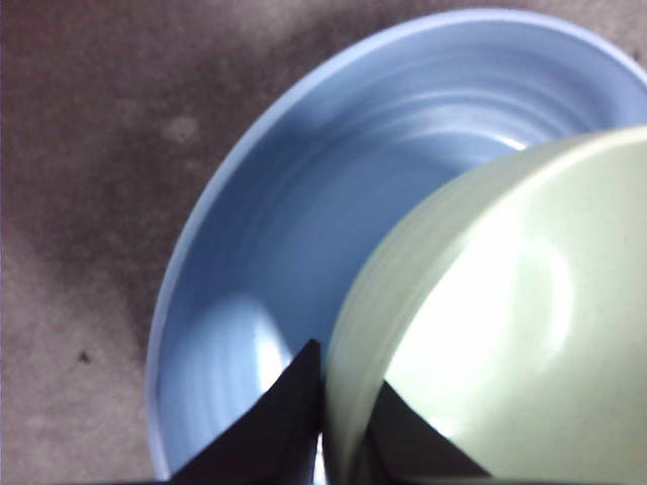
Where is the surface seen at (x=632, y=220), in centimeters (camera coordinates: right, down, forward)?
(9.0, -0.7, 13.8)

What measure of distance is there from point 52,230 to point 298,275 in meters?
0.070

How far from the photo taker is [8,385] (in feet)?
0.421

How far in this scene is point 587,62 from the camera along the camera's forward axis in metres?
0.150

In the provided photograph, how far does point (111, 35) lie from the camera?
0.123 m

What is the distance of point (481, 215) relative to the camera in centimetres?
7.7

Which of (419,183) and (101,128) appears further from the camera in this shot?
(419,183)

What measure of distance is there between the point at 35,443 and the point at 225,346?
6.1 centimetres

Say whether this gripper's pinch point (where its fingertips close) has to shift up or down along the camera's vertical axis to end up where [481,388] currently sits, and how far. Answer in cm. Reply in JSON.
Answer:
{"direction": "down", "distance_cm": 2.0}

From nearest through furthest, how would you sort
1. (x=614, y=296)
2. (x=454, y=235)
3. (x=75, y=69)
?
(x=454, y=235)
(x=75, y=69)
(x=614, y=296)

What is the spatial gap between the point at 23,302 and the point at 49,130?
47mm

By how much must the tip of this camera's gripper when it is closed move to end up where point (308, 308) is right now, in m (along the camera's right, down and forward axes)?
(-0.008, -0.008, 0.026)

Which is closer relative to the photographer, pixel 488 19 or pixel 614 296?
pixel 488 19

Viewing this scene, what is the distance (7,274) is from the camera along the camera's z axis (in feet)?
0.407

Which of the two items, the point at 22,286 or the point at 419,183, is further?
the point at 419,183

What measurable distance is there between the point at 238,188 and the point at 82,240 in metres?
0.046

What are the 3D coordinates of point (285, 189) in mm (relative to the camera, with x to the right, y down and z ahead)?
(-14, -16, 137)

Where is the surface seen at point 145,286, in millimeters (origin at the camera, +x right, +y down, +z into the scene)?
(-55, 13, 136)

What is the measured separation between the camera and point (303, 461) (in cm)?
9.1

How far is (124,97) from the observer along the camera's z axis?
12.6 cm

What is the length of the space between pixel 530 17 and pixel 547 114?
34 millimetres

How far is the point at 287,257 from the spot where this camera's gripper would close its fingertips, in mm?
36

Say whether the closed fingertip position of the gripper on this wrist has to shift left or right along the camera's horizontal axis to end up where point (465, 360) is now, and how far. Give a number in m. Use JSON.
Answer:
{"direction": "right", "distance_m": 0.044}

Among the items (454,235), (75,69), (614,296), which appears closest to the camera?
(454,235)

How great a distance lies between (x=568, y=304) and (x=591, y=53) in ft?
0.273

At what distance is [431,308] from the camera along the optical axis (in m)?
0.151

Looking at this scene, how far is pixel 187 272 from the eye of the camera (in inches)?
4.98
